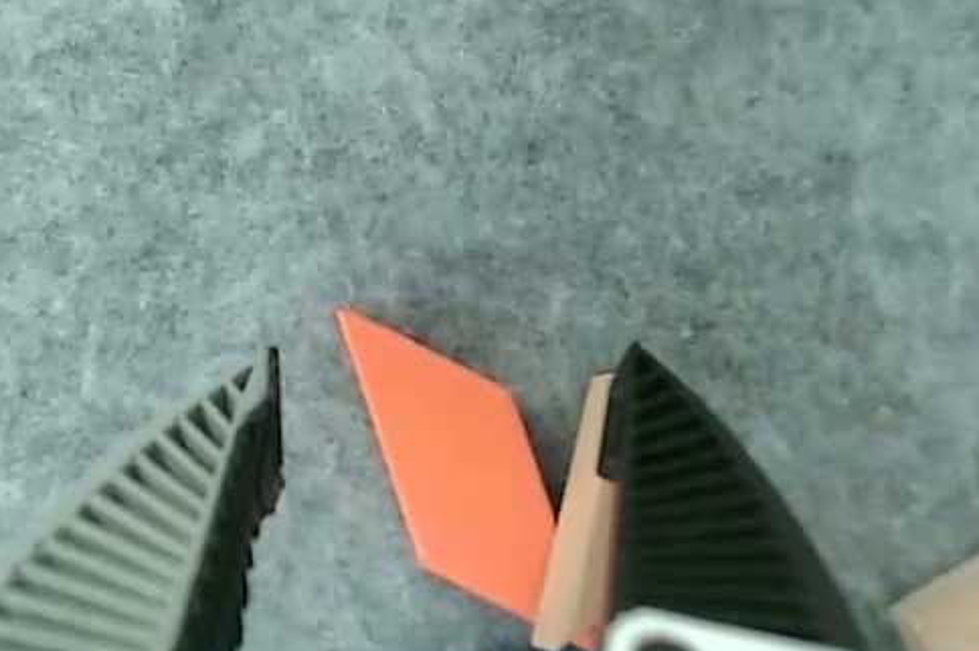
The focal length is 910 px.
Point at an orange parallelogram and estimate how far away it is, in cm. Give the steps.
Position in the image: (452, 433)
Edge pixels: (393, 479), (527, 434)
Span in the image = sqrt((527 - 393)^2 + (479 - 434)^2) = 141 px
Physical span ≈ 2.5 cm
Depth = focal length * physical span / span in the image = 910 * 2.5 / 141 = 16.1 cm
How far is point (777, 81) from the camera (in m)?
0.177
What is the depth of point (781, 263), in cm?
17.3
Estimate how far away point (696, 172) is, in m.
0.175
